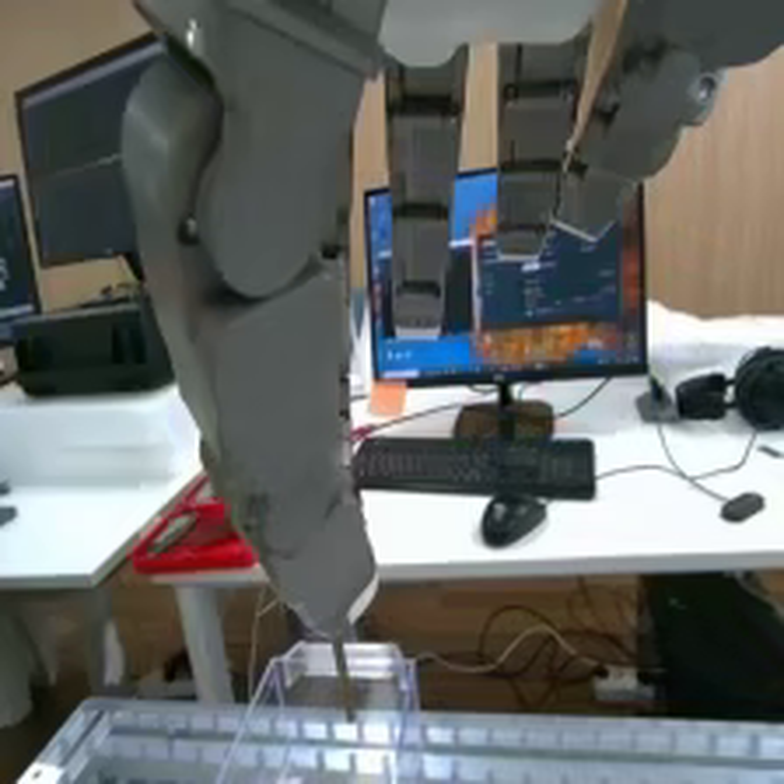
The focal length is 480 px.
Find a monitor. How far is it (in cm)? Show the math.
Location: (575, 309)
Endpoints: (367, 282), (643, 273)
Span in pixels = sqrt((643 - 367)^2 + (282 - 273)^2) = 276 px
Actual span ≈ 54.0 cm
Distance from the camera = focal length * actual span / span in pixels = 480 * 54.0 / 276 = 93.9 cm
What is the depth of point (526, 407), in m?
1.035
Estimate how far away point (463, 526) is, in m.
0.714
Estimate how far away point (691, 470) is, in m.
0.756
